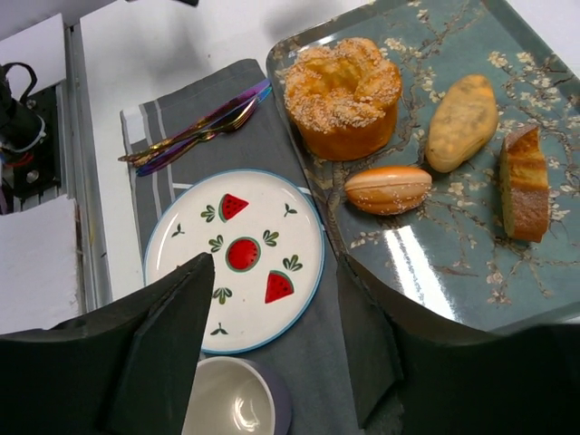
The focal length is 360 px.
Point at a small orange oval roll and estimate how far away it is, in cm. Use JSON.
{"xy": [387, 188], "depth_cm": 33.7}
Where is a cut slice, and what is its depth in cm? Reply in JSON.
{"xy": [524, 181], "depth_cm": 29.0}
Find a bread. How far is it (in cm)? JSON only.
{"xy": [462, 122], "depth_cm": 35.2}
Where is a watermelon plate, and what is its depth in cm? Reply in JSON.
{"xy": [236, 258], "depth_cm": 39.3}
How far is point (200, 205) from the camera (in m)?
0.43
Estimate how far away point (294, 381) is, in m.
0.34
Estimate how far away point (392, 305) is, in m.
0.10
